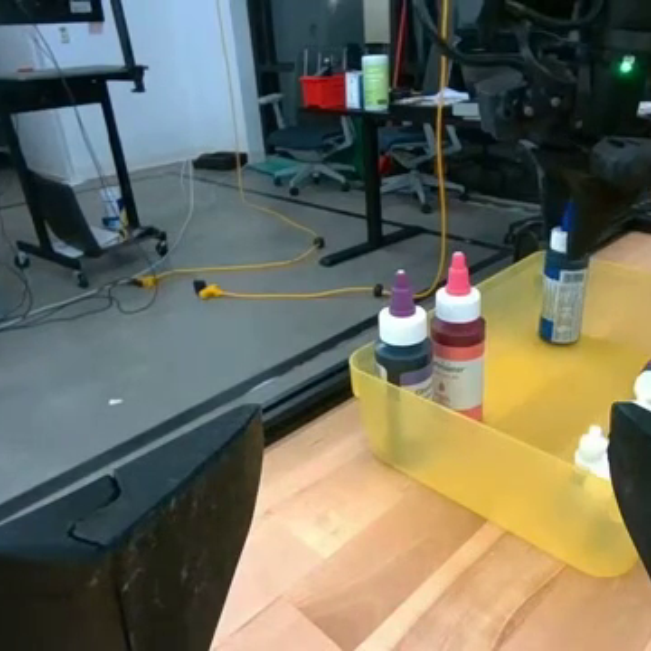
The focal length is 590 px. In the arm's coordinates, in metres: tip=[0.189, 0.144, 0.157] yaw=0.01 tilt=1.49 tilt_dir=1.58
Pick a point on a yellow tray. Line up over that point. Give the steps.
Yellow tray: at (498, 467)
Going straight down, the gripper lands: below the picture
Error right in the picture: about 0.046 m
Error up in the picture: about 0.154 m
Picture right, in the arm's axes = (cos(yaw), sin(yaw)) = (cos(0.01), sin(0.01)) = (1.000, 0.010)
Picture up, in the arm's axes = (-sin(yaw), cos(yaw)) = (-0.010, 1.000)
Move = error right * picture right + error up * picture up = 0.046 * (1.000, 0.010) + 0.154 * (-0.010, 1.000) = (0.044, 0.154) m
Target = tip + move = (0.189, 0.144) + (0.044, 0.154) = (0.233, 0.298) m
Length of the move = sqrt(0.044^2 + 0.154^2) = 0.160 m
Lined up before moving (within 0.02 m)? 0.160 >= 0.02, so no
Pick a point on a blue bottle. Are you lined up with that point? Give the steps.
Blue bottle: at (566, 270)
Going straight down, the gripper lands: below the picture
Error right in the picture: about 0.131 m
Error up in the picture: about 0.351 m
Picture right, in the arm's axes = (cos(yaw), sin(yaw)) = (cos(0.01), sin(0.01)) = (1.000, 0.010)
Picture up, in the arm's axes = (-sin(yaw), cos(yaw)) = (-0.010, 1.000)
Move = error right * picture right + error up * picture up = 0.131 * (1.000, 0.010) + 0.351 * (-0.010, 1.000) = (0.127, 0.352) m
Target = tip + move = (0.189, 0.144) + (0.127, 0.352) = (0.316, 0.496) m
Length of the move = sqrt(0.127^2 + 0.352^2) = 0.374 m
Lined up (within 0.02 m)? 0.374 >= 0.02, so no
